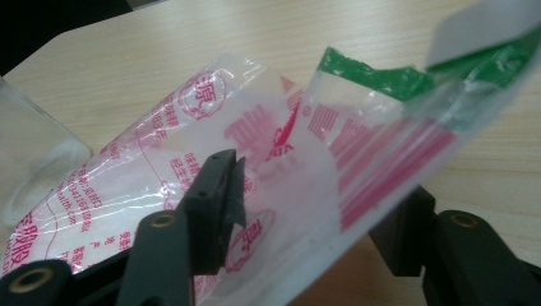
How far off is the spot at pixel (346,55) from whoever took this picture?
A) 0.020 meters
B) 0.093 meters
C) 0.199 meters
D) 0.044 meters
C
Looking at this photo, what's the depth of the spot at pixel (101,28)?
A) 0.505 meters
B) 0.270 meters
A
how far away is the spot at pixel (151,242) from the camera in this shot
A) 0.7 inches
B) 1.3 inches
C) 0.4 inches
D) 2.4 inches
D
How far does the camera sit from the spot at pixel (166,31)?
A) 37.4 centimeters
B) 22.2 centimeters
A
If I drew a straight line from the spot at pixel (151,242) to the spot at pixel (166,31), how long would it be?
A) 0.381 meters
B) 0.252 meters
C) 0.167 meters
A
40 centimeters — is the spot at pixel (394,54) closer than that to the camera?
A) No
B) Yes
B
